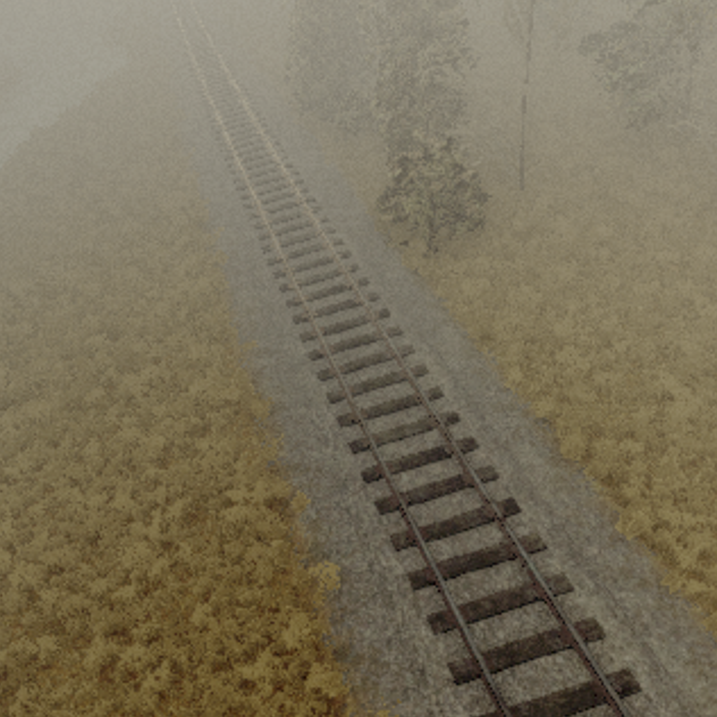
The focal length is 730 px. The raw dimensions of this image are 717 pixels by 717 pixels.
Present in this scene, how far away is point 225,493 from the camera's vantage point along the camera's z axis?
1546cm

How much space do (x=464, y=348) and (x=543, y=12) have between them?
26.3 metres

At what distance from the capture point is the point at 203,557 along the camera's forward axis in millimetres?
14455

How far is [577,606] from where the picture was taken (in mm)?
11832

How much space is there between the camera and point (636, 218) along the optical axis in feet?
78.5

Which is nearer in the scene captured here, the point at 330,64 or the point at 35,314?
the point at 35,314

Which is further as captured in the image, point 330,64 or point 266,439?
point 330,64

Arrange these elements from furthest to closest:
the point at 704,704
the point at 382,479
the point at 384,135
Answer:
the point at 384,135, the point at 382,479, the point at 704,704

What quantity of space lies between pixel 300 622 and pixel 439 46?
2087cm

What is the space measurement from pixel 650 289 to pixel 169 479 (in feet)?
43.1

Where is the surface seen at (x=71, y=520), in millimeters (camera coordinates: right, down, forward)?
(-6787, 3830, 16265)

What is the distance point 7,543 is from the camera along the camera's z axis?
15573 mm

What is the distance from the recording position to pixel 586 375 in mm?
17964

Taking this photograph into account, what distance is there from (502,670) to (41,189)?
108 feet

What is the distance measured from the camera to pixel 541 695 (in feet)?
34.8

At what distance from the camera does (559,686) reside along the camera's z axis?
35.1 feet

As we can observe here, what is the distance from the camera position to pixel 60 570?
15.0 meters

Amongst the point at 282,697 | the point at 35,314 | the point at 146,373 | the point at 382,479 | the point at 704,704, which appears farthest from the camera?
the point at 35,314

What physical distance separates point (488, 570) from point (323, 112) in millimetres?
27622

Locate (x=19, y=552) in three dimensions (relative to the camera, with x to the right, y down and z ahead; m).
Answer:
(-7.60, 4.33, 15.21)

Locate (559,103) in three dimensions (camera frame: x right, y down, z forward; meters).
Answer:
(7.90, -9.94, 31.97)

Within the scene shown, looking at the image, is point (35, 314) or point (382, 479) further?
point (35, 314)
